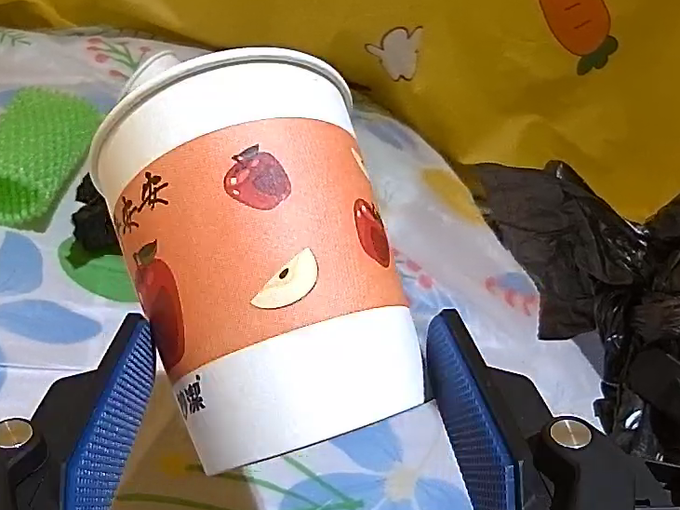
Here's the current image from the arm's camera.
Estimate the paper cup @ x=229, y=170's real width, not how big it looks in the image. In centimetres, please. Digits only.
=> 5.1
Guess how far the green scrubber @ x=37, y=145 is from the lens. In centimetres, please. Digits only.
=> 29.6
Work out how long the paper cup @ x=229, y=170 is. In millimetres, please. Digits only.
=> 76
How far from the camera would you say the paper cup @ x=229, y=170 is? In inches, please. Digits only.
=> 4.1
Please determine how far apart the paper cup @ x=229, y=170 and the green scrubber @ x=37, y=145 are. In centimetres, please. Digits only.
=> 23.4
